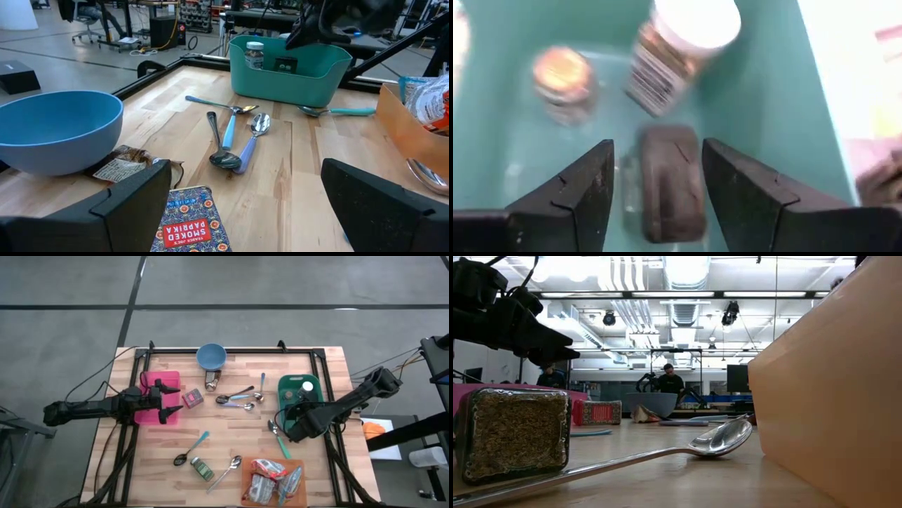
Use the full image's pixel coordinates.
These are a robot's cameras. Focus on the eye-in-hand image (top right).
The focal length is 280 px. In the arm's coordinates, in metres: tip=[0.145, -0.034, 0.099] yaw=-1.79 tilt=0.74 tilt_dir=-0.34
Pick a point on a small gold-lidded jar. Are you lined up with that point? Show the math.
Small gold-lidded jar: at (564, 76)
Where the gripper would land if lowered straight down: (641, 176)
Offset right in the image ≈ -0.050 m
Offset up in the image ≈ 0.056 m
Image right, in the arm's axes = (cos(yaw), sin(yaw)) = (cos(-1.79), sin(-1.79)) = (-0.217, -0.976)
Image up, in the arm's axes = (-sin(yaw), cos(yaw)) = (0.976, -0.217)
Move = offset right * image right + offset up * image up = -0.050 * (-0.217, -0.976) + 0.056 * (0.976, -0.217) = (0.066, 0.037) m
Target = tip + move = (0.145, -0.034) + (0.066, 0.037) = (0.211, 0.003) m
Distance to move = sqrt(0.066^2 + 0.037^2) = 0.076 m
Lined up (within 0.02 m)? 0.076 >= 0.02, so no
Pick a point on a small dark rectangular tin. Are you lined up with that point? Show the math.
Small dark rectangular tin: at (669, 179)
Where the gripper would land if lowered straight down: (641, 176)
Offset right in the image ≈ 0.018 m
Offset up in the image ≈ -0.001 m
Image right, in the arm's axes = (cos(yaw), sin(yaw)) = (cos(-1.79), sin(-1.79)) = (-0.217, -0.976)
Image up, in the arm's axes = (-sin(yaw), cos(yaw)) = (0.976, -0.217)
Move = offset right * image right + offset up * image up = 0.018 * (-0.217, -0.976) + (-0.001) * (0.976, -0.217) = (-0.005, -0.017) m
Target = tip + move = (0.145, -0.034) + (-0.005, -0.017) = (0.140, -0.051) m
Distance to move = sqrt((-0.005)^2 + (-0.017)^2) = 0.018 m
Lined up (within 0.02 m)? 0.018 < 0.02, so yes
